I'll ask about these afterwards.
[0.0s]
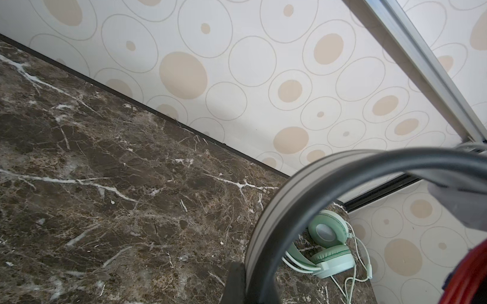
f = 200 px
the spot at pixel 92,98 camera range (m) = 0.412
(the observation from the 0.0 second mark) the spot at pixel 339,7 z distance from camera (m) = 0.364
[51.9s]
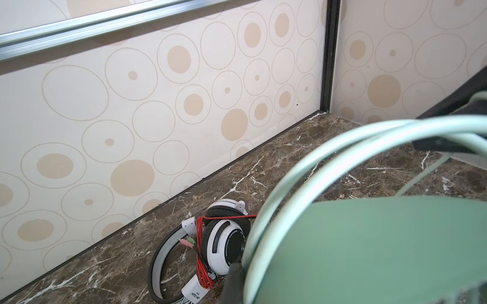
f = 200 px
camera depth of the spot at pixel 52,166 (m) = 0.442
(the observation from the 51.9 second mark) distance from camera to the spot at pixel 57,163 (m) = 0.444
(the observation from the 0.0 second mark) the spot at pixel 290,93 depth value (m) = 0.489
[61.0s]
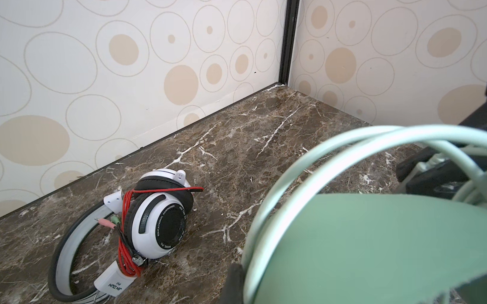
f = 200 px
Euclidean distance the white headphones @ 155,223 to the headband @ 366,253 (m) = 0.297
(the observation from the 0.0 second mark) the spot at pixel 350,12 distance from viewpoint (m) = 0.370
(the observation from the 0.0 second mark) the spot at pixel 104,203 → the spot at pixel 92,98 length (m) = 0.215
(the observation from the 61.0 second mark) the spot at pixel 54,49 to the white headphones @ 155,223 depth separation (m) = 0.084
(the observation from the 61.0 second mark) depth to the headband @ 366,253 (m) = 0.057
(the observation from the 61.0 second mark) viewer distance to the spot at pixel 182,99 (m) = 0.597
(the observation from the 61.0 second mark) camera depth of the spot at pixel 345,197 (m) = 0.081
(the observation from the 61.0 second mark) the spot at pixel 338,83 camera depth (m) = 0.695
